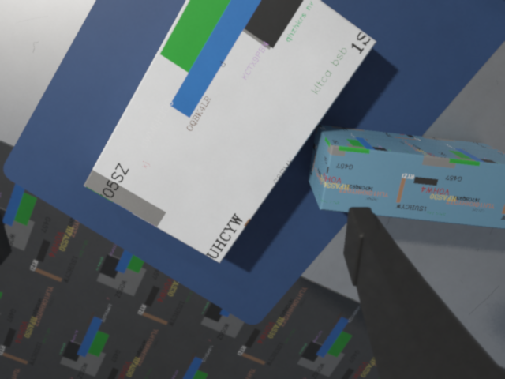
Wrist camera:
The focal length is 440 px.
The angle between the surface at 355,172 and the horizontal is 0 deg.
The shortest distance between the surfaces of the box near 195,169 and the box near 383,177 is 0.006 metres.
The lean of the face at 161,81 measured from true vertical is 90 deg.
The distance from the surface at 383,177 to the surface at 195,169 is 0.106 metres.
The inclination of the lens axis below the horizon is 70 deg.
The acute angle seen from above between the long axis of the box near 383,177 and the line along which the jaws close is 6 deg.
